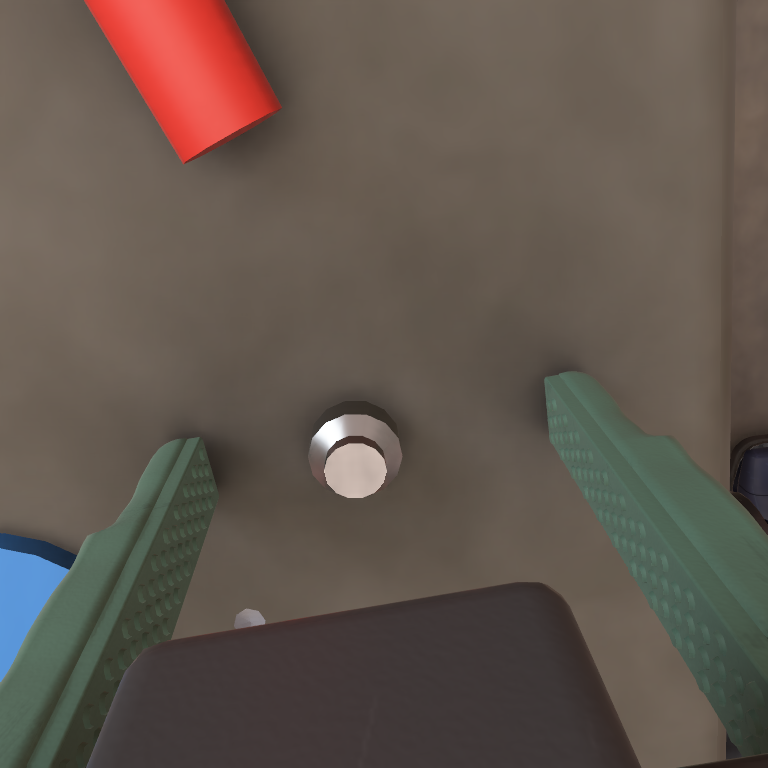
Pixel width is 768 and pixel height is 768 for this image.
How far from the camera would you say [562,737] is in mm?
37

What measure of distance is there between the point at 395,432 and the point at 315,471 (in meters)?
0.021

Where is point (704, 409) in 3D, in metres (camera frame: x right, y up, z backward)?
(0.079, -0.006, -0.173)

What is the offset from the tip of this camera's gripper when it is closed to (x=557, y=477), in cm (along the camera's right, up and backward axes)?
(4.5, -1.1, -0.9)

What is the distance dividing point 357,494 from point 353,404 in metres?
0.021

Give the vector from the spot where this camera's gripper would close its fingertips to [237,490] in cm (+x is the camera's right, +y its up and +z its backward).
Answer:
(-3.5, -1.4, -0.7)

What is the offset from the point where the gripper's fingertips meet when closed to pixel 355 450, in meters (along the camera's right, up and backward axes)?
(-0.005, -0.002, 0.013)

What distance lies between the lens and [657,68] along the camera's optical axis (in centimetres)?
14.4

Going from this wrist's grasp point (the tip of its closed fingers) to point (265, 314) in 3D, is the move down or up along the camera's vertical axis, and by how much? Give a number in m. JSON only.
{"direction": "up", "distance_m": 0.029}

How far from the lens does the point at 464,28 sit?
5.49 inches

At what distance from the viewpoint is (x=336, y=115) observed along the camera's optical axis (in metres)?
0.144

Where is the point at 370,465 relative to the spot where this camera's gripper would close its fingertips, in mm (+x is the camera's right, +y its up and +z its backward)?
(-2, -5, 11)

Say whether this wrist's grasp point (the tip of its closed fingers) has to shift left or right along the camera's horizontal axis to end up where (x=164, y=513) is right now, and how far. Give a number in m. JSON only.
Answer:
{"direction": "left", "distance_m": 0.040}

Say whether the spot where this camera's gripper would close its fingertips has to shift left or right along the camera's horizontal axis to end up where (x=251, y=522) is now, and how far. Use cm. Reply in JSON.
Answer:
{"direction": "left", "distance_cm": 3.2}

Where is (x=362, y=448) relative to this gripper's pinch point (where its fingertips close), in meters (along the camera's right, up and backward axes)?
(-0.003, -0.001, 0.013)

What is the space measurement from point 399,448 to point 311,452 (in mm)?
20

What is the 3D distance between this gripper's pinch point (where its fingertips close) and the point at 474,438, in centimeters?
2.4

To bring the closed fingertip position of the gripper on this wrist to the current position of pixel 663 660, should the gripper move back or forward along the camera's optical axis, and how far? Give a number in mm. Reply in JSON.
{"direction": "forward", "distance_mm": 32}

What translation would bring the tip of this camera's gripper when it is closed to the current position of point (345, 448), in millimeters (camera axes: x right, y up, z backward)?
(-7, -1, 13)

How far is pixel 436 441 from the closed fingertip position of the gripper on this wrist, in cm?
1.5
